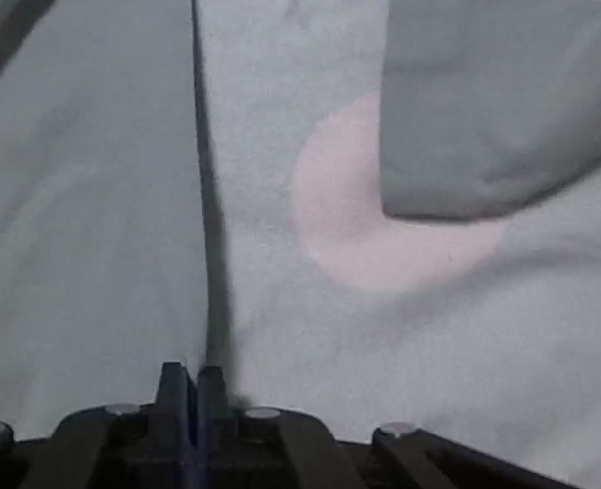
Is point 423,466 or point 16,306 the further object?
point 16,306

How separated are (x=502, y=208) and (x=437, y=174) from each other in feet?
0.082

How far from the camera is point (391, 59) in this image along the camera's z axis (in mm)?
213

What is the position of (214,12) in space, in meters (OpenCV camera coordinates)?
(-0.030, -0.085, 0.218)

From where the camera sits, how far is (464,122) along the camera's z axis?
0.206 m

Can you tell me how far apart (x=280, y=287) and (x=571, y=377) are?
10.0 centimetres

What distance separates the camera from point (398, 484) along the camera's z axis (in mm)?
83

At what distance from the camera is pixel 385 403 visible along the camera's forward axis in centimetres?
18.8

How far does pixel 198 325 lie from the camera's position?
0.190m

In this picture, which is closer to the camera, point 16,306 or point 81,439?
point 81,439

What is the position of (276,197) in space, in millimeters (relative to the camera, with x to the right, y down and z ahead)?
(-8, -15, 204)

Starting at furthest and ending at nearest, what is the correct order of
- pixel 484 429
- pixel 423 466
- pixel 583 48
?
pixel 583 48 > pixel 484 429 > pixel 423 466

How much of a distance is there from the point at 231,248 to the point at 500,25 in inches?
5.05

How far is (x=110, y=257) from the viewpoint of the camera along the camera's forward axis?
0.201 metres

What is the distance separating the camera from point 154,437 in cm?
9.7

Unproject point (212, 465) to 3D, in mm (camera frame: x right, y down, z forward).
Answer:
(-13, 35, 93)

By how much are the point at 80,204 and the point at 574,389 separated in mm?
176

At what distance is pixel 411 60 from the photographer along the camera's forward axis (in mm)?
213

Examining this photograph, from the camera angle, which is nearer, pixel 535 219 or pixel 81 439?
pixel 81 439

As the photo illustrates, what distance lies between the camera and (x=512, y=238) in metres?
0.199

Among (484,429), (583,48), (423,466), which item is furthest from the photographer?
(583,48)

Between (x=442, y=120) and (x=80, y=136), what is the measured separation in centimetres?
12.5
